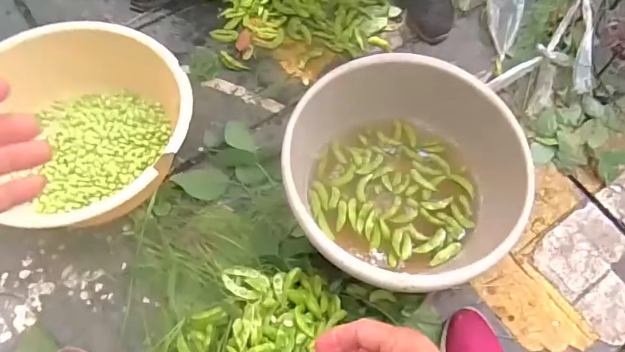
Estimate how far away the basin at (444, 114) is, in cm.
71.2
